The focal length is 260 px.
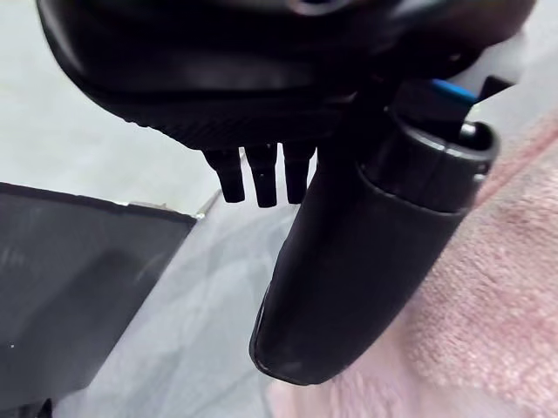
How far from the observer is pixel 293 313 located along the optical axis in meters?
0.084

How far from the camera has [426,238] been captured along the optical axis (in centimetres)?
6.4

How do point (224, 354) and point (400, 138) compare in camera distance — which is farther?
point (224, 354)

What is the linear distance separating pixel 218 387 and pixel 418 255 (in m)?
0.232

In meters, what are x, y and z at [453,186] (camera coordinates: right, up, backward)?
(0.036, 0.007, -0.058)

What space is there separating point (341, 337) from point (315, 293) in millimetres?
21

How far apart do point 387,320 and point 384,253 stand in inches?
1.13

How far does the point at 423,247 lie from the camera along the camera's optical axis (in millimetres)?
66

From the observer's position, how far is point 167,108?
6.0 cm

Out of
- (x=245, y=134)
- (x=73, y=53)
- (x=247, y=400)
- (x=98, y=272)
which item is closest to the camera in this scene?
(x=73, y=53)

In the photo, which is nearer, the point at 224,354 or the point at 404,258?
the point at 404,258

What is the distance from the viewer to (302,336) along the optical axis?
3.45 inches

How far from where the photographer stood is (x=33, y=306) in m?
0.268

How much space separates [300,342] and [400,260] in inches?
1.80

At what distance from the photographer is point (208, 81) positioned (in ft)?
0.180

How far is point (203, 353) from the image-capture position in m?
0.247

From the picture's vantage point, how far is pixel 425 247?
0.066m

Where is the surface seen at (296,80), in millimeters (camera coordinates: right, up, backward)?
(1, 30, -56)

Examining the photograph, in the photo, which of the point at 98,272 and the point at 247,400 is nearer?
the point at 247,400

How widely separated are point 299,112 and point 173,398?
1.027 feet

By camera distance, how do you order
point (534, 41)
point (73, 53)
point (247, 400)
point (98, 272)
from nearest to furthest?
point (73, 53), point (534, 41), point (247, 400), point (98, 272)

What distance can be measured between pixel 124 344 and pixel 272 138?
1.290 feet

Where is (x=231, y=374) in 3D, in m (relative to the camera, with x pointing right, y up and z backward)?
(-0.050, -0.130, -0.221)
